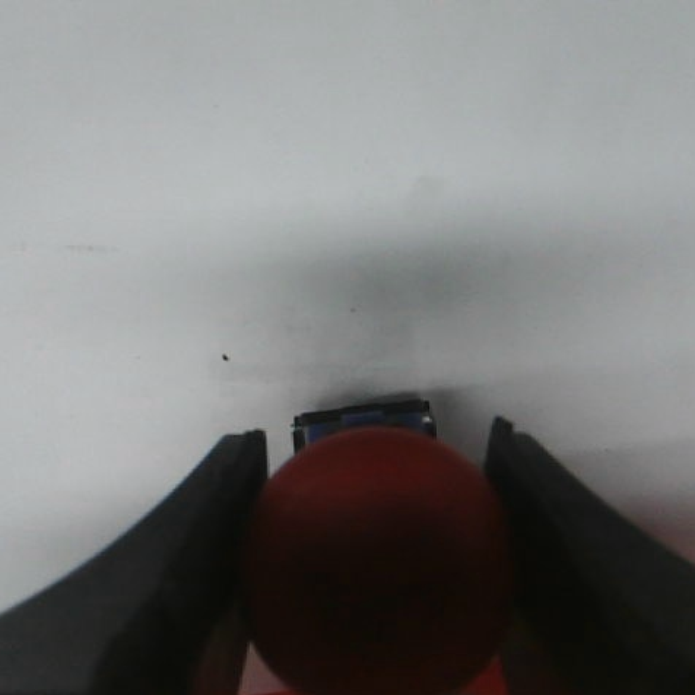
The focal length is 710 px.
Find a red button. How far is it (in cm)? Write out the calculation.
Position in the image: (377, 578)
Opposite edges: (246, 548), (505, 548)
Size in the image = 505 - 246 = 259 px
Physical size ≈ 3.6 cm
Distance from the camera = focal length × physical size / size in the image = 710 × 3.6 / 259 = 9.9 cm
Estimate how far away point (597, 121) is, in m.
0.183
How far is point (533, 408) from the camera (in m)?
0.178
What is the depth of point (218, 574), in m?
0.093
